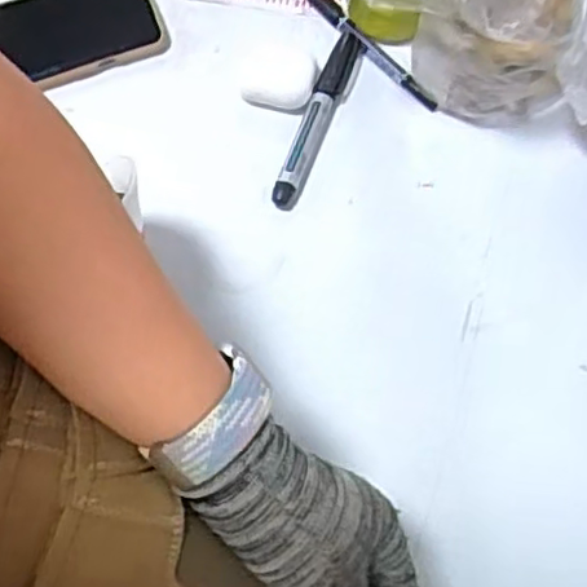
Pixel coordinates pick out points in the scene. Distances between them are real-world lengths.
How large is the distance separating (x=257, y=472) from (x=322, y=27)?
0.360 meters

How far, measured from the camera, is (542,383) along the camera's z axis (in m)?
0.518

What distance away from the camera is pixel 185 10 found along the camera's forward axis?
1.977ft

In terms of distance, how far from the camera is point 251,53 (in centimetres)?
58.3

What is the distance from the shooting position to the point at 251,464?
35.6cm

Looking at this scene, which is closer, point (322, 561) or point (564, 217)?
point (322, 561)

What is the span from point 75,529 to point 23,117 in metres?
0.169

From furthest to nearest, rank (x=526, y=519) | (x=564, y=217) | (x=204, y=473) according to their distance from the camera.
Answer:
(x=564, y=217), (x=526, y=519), (x=204, y=473)

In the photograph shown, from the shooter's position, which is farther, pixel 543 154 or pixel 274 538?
pixel 543 154

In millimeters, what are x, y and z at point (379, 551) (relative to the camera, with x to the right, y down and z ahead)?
(39, 119, 391)

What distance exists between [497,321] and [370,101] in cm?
17.6

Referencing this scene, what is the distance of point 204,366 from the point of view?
0.353 metres

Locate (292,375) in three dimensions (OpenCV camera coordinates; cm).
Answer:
(-0.1, 5.1, 52.2)

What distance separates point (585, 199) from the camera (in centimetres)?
55.9

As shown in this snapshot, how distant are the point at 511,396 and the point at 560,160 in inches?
6.70

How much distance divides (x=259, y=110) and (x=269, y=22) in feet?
0.261

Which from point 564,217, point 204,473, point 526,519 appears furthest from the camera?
point 564,217

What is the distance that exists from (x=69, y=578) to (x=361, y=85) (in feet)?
1.249

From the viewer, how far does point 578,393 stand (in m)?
0.516

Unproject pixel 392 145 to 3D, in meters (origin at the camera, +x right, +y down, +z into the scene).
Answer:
(0.068, -0.102, 0.565)

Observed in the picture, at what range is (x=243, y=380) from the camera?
1.181 ft

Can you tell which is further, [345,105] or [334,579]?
[345,105]

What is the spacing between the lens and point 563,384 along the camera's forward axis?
1.698 ft
